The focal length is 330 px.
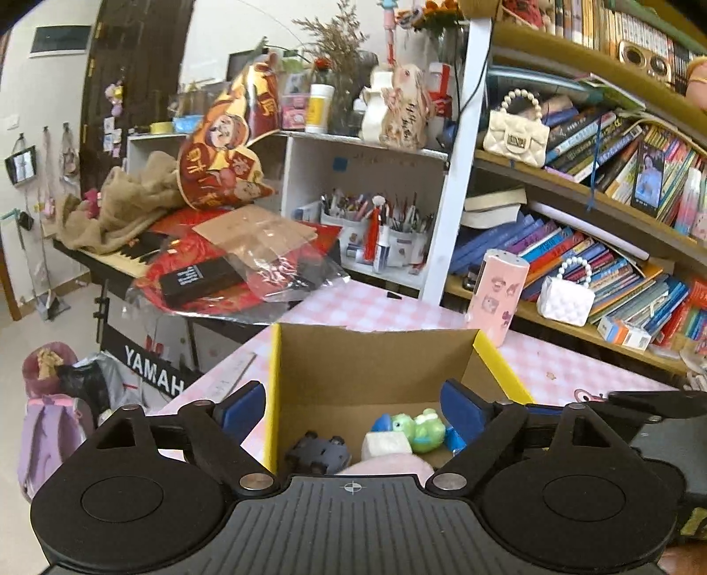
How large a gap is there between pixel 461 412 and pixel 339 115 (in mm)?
787

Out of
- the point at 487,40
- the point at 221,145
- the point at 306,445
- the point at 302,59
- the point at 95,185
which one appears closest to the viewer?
the point at 306,445

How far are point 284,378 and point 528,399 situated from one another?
10.46 inches

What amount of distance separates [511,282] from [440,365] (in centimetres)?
23.2

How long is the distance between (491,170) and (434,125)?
16.5 centimetres

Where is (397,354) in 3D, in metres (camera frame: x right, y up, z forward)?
(0.049, -0.057, 0.380)

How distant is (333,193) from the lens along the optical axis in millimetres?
966

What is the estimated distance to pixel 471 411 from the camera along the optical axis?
11.7cm

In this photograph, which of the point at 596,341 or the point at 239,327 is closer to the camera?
the point at 239,327

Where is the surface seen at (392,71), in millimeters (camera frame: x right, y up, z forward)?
(70, 444, 509)

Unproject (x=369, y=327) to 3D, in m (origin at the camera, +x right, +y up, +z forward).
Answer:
(0.026, -0.040, 0.591)

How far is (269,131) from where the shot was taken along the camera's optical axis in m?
0.734

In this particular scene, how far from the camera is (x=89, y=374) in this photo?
0.889 metres

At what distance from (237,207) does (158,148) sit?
1.806 ft

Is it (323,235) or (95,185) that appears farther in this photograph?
(95,185)

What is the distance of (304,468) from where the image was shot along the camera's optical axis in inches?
10.88

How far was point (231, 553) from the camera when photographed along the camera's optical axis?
3.9 cm

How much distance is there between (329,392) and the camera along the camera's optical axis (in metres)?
0.389

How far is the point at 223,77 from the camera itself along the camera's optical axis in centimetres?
98.0

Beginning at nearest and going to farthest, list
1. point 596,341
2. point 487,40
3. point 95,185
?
point 487,40 → point 596,341 → point 95,185

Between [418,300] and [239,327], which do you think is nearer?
[239,327]

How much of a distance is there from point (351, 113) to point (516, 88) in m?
0.390

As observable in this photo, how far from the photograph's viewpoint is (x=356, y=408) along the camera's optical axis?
403mm
